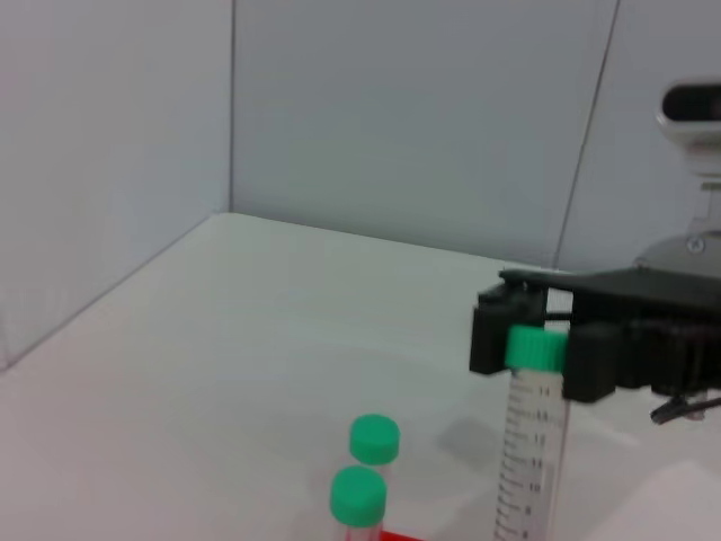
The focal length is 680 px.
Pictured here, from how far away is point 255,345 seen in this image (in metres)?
0.550

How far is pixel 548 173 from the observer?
0.734 m

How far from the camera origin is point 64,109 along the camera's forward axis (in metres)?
0.489

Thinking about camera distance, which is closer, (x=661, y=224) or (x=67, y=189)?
(x=67, y=189)

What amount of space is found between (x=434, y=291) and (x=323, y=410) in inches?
9.09

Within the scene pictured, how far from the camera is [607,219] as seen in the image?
0.743 m

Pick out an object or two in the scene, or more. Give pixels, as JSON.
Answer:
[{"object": "test tube", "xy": [532, 433]}]

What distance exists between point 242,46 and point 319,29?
8.6cm

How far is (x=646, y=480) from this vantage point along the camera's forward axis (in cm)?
45.8

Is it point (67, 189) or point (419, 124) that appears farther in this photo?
point (419, 124)

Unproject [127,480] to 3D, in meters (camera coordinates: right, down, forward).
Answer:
(-0.132, 0.121, 0.405)

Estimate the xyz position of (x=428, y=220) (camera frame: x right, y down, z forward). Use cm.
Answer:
(8.6, -6.0, 77.9)

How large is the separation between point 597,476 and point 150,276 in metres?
0.411

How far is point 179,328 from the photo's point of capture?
1.835 ft

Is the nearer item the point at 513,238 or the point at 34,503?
the point at 34,503

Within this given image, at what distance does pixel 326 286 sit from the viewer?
657mm

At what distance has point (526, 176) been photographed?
2.426ft

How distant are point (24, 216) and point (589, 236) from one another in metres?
0.559
